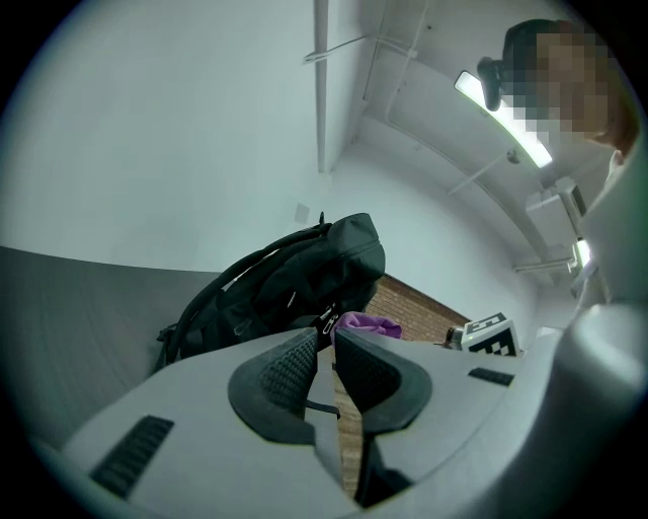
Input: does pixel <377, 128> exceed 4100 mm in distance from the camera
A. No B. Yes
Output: A.
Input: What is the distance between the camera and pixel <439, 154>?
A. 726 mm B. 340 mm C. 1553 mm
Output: C.
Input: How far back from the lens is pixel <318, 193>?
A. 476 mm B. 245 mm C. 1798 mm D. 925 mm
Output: C.
